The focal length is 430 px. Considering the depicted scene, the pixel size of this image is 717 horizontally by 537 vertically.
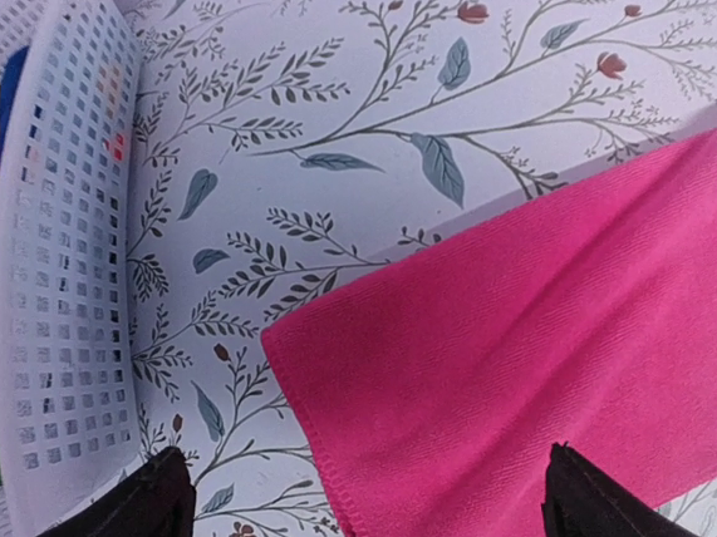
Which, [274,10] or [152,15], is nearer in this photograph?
[274,10]

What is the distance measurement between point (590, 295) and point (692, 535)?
0.350 ft

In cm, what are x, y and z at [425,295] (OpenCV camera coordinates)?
(2.6, 1.1, 16.6)

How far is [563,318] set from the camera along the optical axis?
0.15 meters

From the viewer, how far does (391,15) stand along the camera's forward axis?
0.20 meters

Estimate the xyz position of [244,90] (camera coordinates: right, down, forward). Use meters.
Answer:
(-0.065, -0.100, 0.221)

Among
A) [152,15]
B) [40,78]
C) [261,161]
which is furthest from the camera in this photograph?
[152,15]

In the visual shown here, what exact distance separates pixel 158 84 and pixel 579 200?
10.18 inches

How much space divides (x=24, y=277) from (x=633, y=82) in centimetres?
27.6

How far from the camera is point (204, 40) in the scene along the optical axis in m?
0.24

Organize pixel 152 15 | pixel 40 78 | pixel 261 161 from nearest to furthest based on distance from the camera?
pixel 40 78 → pixel 261 161 → pixel 152 15

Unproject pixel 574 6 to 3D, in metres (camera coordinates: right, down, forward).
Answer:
(0.109, -0.132, 0.169)

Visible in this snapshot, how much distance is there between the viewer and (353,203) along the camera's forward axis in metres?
0.19

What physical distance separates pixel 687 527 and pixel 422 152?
0.21 m

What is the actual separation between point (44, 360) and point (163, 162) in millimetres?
137

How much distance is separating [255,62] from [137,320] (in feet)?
0.54

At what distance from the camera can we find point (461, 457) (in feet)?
0.50

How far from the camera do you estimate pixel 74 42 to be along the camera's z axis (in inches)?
6.57

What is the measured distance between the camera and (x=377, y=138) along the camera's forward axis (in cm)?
19.2

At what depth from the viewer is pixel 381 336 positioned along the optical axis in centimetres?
16.9

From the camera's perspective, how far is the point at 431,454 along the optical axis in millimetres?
156

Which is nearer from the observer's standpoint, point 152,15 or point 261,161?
point 261,161

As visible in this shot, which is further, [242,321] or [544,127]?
[242,321]
